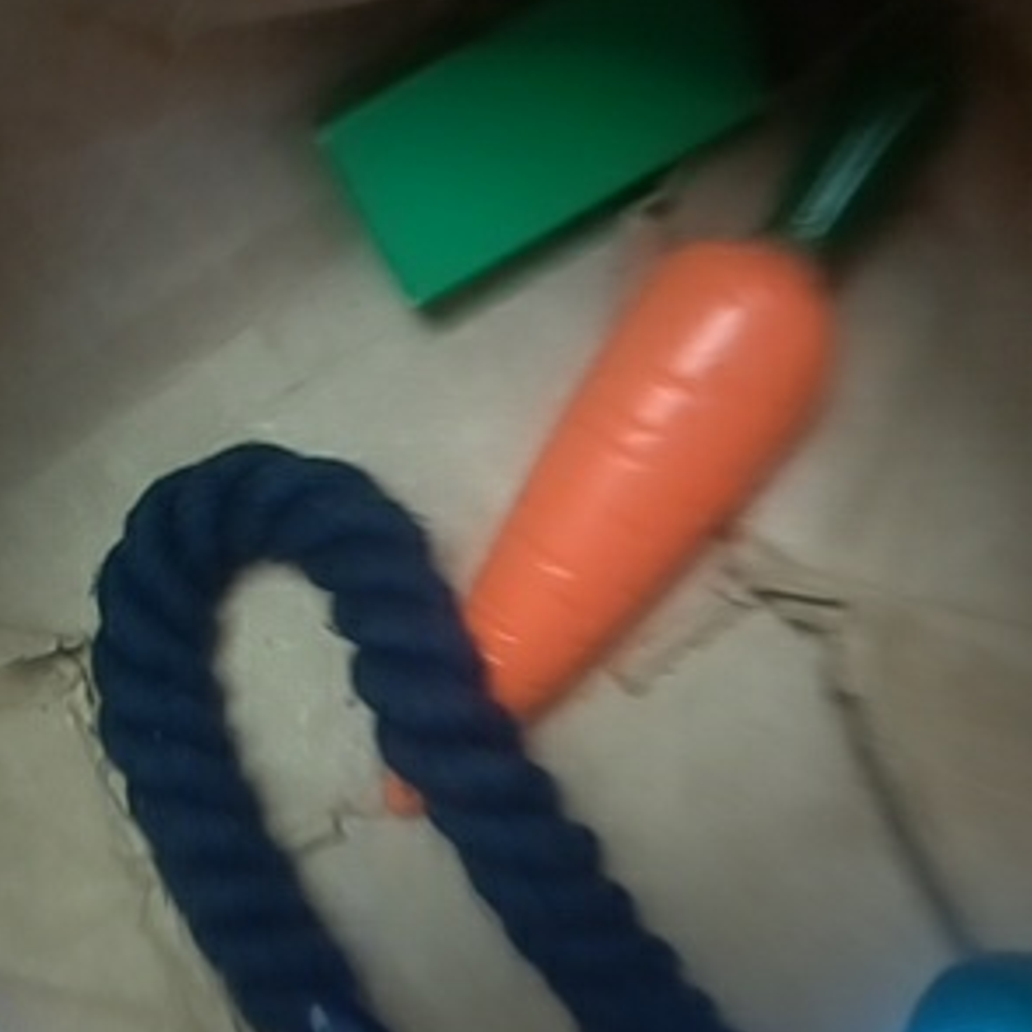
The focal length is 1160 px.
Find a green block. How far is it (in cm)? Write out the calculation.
Position in the image: (491, 148)
Edges: (366, 219), (744, 7)
Size in pixels = √((744 − 366)² + (219 − 7)²) = 433 px
True size ≈ 6.2 cm
Distance from the camera = focal length × true size / size in pixels = 1160 × 6.2 / 433 = 16.6 cm
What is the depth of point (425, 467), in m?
0.182
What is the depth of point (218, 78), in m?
0.154
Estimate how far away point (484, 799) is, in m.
0.153
